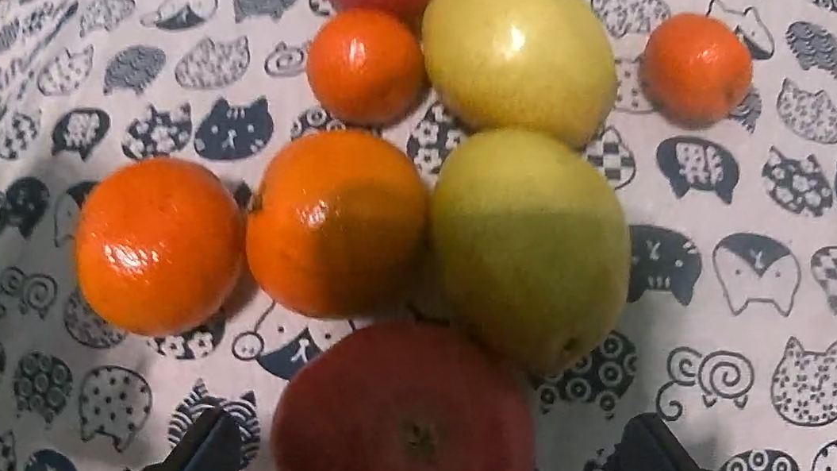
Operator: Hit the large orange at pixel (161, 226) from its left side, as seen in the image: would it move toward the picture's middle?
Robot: yes
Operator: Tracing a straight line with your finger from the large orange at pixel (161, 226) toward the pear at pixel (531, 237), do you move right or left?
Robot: right
